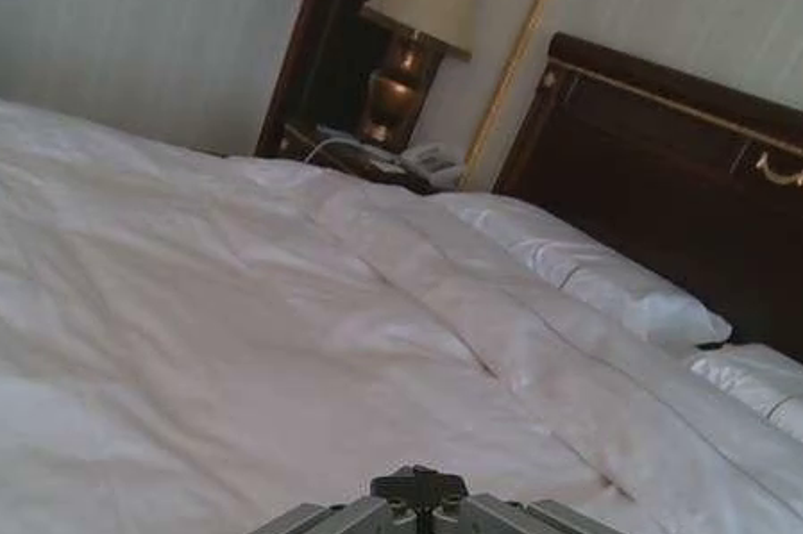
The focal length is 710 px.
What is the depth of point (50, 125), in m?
1.337
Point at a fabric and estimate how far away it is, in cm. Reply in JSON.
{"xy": [576, 263], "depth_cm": 179.5}
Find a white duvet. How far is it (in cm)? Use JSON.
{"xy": [95, 347], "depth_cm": 71.5}
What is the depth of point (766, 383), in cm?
137.0
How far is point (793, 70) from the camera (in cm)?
177.3
